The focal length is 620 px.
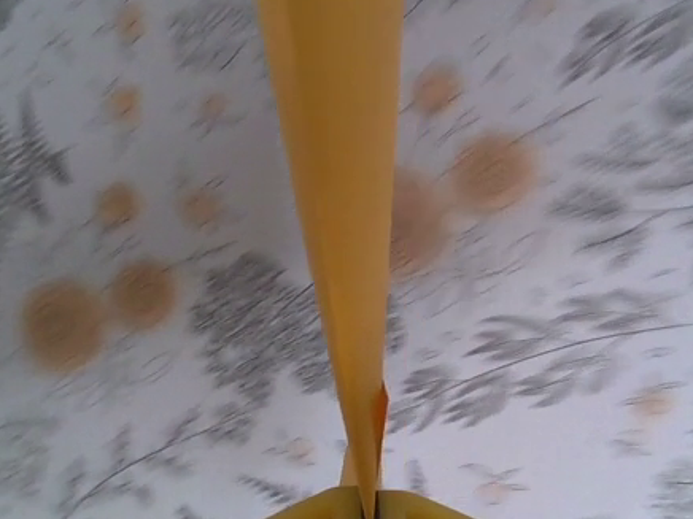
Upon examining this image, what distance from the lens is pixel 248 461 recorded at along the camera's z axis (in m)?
0.239

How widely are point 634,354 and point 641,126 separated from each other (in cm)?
8.0

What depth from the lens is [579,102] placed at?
0.223 m

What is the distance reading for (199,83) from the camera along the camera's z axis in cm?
25.9

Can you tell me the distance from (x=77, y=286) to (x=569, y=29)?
0.724ft

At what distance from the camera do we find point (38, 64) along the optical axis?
280 millimetres

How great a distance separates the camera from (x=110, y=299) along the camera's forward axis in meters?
0.260

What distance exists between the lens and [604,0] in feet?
0.734

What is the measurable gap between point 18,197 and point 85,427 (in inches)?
4.16

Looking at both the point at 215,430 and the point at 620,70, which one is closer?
the point at 620,70

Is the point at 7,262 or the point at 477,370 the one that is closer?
the point at 477,370

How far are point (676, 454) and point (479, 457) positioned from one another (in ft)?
0.217

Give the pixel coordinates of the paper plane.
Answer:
[337,153]

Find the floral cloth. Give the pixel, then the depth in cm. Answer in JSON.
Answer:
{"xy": [639, 326], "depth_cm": 21.0}

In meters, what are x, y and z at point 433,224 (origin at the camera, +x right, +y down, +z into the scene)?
(0.032, -0.013, 0.231)

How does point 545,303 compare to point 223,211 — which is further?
point 223,211

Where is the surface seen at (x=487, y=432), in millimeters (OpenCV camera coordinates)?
(51, 62, 219)

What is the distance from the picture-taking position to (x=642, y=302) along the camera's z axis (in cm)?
21.1

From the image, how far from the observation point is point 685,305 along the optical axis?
0.208m
